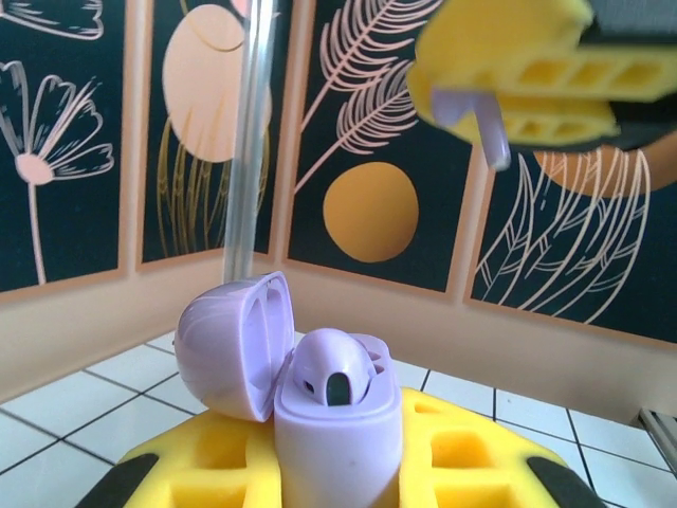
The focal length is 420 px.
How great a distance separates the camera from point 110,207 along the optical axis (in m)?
0.56

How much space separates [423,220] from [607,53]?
631mm

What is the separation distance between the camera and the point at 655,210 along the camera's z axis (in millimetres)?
595

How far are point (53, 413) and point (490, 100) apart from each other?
51.6cm

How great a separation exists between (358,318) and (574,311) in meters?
0.36

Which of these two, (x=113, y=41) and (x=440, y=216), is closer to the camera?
(x=113, y=41)

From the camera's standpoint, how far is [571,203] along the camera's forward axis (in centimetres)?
63.2

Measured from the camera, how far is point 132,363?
0.56 metres

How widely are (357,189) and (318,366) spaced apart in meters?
0.71

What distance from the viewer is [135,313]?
0.64m

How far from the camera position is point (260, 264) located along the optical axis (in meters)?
0.85

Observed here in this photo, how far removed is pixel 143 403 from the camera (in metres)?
0.48

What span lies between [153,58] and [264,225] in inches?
13.81

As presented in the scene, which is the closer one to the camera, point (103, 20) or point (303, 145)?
point (103, 20)

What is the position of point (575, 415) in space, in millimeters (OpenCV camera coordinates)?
(338, 224, 585)

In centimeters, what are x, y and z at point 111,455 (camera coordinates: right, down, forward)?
(-21.3, 18.9, 39.2)

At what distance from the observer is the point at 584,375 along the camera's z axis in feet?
2.15

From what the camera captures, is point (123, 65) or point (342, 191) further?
point (342, 191)

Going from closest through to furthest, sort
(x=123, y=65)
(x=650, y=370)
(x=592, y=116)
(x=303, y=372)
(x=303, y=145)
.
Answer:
(x=303, y=372)
(x=592, y=116)
(x=123, y=65)
(x=650, y=370)
(x=303, y=145)

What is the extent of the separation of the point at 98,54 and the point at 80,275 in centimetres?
27.7

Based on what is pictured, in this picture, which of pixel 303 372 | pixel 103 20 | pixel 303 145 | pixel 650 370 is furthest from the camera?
pixel 303 145

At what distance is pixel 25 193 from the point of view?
1.501ft

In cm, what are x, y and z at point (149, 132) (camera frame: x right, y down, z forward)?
(-26.9, -17.8, 59.9)
